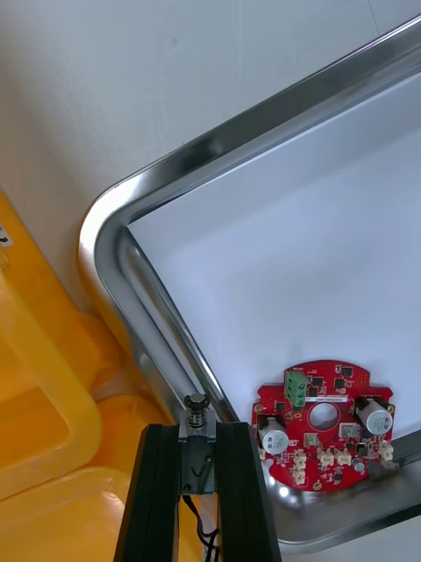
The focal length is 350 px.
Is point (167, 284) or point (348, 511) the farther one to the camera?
point (348, 511)

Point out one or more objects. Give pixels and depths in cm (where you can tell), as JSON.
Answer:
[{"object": "round red circuit board", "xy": [322, 423], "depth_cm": 22.0}, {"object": "black cable", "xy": [200, 528]}]

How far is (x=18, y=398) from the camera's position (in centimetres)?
22.0

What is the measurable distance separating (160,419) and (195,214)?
133 millimetres

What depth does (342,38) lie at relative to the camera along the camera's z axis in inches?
6.57

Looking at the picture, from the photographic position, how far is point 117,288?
177mm

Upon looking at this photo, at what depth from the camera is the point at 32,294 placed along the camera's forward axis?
15.4 cm

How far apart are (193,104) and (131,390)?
0.562 ft

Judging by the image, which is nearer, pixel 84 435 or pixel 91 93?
pixel 84 435

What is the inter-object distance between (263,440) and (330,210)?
0.450 ft

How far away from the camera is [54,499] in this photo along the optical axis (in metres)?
0.161

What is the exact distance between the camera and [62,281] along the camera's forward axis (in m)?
0.201

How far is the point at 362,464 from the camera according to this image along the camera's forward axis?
0.717 feet

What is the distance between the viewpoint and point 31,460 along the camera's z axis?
0.154 metres

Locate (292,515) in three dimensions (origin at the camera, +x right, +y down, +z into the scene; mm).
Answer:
(61, 163, 230)

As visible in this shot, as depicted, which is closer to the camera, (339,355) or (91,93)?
(91,93)

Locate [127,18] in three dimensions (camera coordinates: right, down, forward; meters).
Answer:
(-0.036, -0.122, 0.164)

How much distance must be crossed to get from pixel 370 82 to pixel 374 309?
0.122 m
